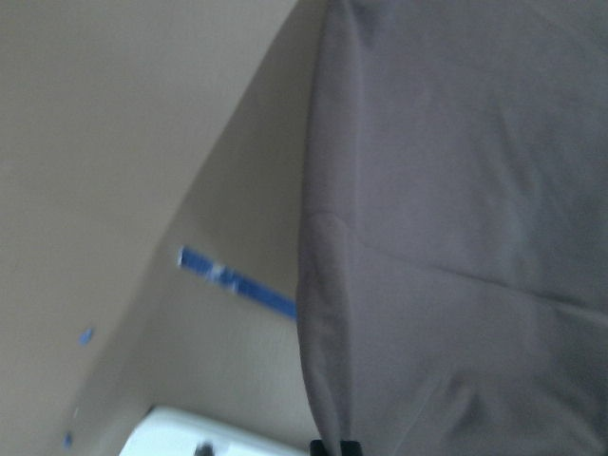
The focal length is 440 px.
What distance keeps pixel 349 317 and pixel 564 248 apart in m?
0.211

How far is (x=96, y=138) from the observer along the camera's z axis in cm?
20.9

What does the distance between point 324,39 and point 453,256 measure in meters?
0.152

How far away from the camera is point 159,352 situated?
241 mm

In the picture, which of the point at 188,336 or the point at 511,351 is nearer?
the point at 188,336

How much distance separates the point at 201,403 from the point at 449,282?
168 millimetres

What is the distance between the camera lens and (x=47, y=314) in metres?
0.218

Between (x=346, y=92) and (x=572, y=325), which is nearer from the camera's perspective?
(x=346, y=92)

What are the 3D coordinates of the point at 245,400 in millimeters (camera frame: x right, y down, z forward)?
(-35, 101, 262)

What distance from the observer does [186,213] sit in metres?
0.228

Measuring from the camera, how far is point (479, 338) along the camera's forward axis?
0.963ft

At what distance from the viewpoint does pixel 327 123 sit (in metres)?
0.234

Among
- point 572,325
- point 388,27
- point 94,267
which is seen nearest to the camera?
point 94,267

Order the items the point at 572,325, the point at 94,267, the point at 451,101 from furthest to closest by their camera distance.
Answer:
the point at 572,325 > the point at 451,101 > the point at 94,267

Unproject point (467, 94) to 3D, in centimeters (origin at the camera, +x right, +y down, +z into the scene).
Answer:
(9.9, -8.3, 26.9)

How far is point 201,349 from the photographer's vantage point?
248mm

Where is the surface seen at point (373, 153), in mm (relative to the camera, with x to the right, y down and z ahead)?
(39, -44, 250)

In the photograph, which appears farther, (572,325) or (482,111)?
(572,325)

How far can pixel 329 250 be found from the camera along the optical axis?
0.208m

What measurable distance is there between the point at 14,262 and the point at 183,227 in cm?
7.9

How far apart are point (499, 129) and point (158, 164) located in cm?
21.1

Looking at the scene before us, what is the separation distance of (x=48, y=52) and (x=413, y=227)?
208 mm

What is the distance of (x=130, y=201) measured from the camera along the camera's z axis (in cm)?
21.9
